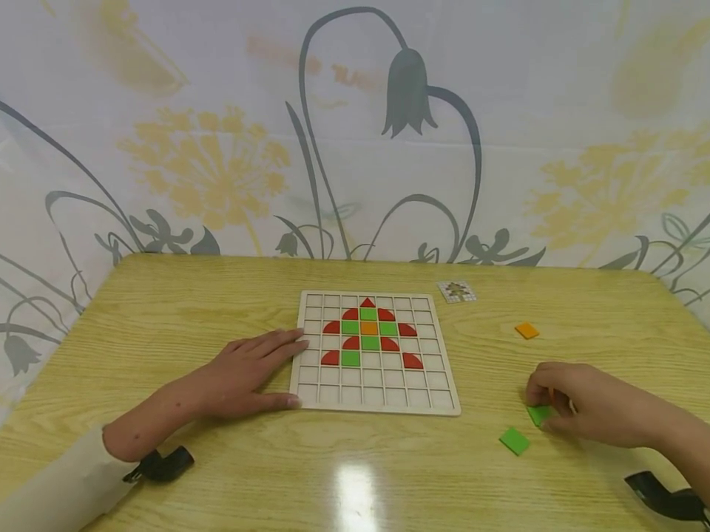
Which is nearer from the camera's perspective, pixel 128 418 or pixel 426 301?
pixel 128 418

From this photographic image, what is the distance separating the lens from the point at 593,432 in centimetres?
41.5

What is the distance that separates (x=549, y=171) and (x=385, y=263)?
11.83 inches

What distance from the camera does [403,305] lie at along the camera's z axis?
606 millimetres

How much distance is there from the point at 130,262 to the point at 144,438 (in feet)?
1.407

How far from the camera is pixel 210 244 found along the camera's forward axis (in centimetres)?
65.9

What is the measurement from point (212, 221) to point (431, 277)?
409 millimetres

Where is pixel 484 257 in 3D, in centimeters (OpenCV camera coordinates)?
(23.5, -1.7, 69.0)

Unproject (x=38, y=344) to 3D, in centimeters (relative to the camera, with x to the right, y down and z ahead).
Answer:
(-44.5, 12.3, 45.5)

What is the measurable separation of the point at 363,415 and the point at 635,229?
545 millimetres

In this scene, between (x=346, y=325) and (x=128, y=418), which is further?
(x=346, y=325)

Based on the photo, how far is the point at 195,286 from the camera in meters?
0.613

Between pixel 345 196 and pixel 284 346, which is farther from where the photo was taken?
pixel 345 196

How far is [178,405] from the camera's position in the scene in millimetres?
364

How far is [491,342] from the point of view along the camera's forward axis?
0.572m

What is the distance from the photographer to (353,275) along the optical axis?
0.667m

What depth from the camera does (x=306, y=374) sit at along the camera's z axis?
497 millimetres

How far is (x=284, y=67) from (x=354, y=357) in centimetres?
42.6

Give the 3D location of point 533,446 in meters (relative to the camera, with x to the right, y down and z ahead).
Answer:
(0.212, 0.240, 0.456)

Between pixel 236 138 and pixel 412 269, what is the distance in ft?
1.307

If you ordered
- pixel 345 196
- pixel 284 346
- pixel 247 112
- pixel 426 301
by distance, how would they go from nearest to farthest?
pixel 247 112 < pixel 284 346 < pixel 345 196 < pixel 426 301

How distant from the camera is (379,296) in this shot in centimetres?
61.9

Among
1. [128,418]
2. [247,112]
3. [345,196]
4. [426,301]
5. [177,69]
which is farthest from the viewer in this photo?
[426,301]
